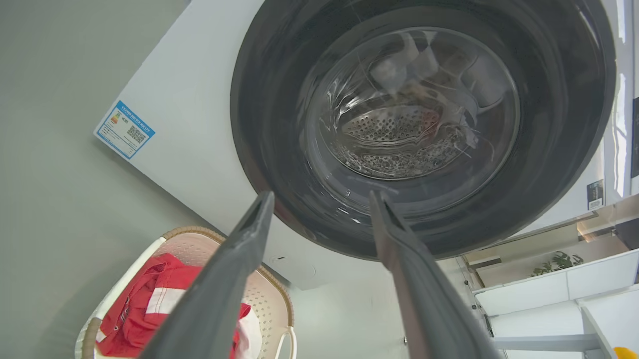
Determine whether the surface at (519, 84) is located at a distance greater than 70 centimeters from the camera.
No

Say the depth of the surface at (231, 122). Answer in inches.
Approximately 13.9 inches.

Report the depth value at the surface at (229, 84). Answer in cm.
Close to 33.7 centimeters.

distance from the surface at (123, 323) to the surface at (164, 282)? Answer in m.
I'd say 0.074 meters.

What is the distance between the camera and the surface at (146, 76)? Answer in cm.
It's about 35.3 centimeters away.

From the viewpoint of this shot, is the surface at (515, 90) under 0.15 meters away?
No

